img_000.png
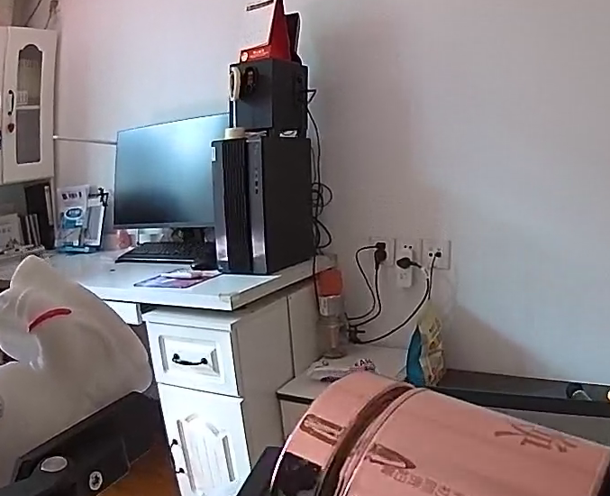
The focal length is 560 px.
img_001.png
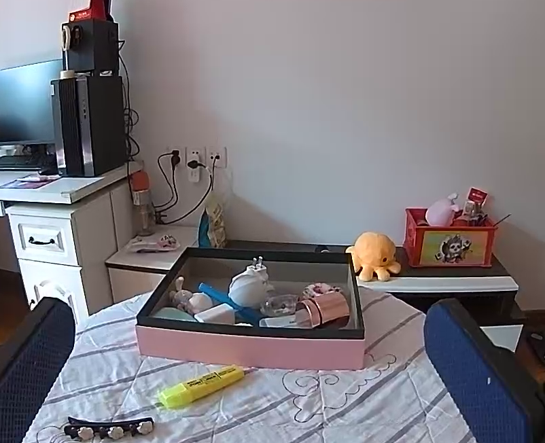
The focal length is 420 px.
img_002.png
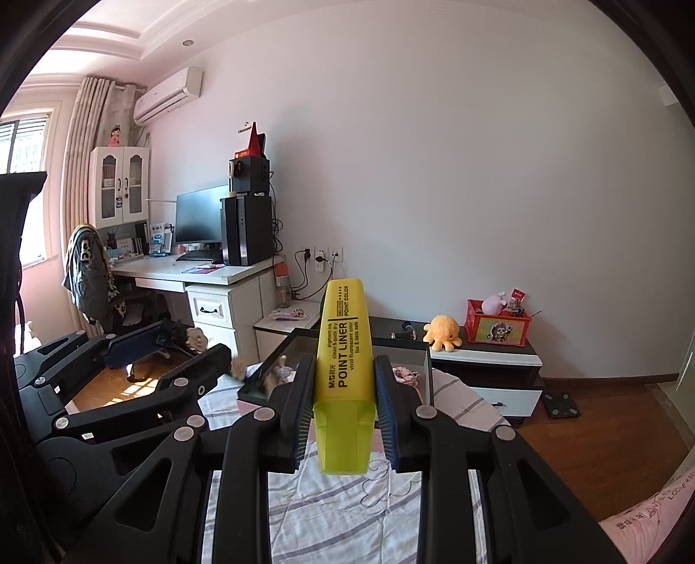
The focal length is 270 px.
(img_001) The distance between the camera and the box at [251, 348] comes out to 49 centimetres.
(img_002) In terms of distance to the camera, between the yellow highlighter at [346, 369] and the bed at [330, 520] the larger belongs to the bed.
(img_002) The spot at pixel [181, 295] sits 202 centimetres from the camera.
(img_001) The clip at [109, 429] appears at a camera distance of 36 centimetres.
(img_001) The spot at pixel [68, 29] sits 129 centimetres from the camera.
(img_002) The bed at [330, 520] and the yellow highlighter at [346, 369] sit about 24 centimetres from each other.
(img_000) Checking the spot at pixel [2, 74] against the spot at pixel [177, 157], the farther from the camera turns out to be the spot at pixel [2, 74].
